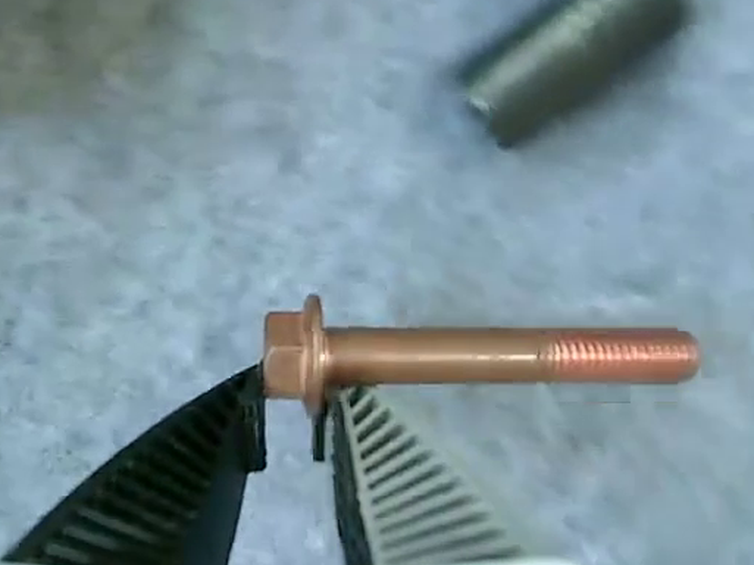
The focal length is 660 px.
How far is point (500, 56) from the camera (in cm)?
11.3
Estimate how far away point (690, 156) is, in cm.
11.4
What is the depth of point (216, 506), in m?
0.099
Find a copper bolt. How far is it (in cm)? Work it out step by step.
Position in the image: (478, 358)
Endpoints: (265, 354), (698, 354)
Size in the image = 698 − 265 = 433 px
Physical size ≈ 7.2 cm
Distance = focal length × physical size ÷ size in the image = 660 × 7.2 ÷ 433 = 11.0 cm
